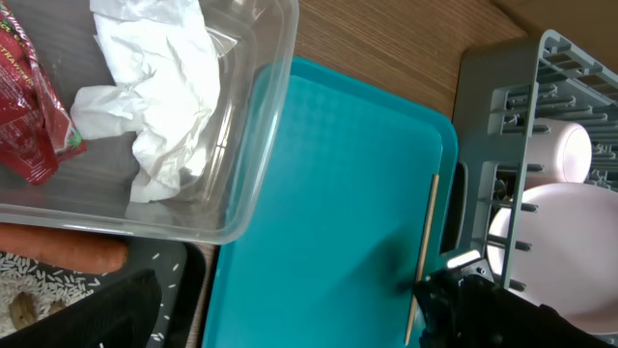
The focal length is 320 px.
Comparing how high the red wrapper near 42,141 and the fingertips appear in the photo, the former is higher.
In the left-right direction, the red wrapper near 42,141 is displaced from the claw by 18.5cm to the left.
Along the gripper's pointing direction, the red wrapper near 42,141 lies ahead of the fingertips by 13.2cm.
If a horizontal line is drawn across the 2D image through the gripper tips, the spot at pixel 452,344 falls below it.
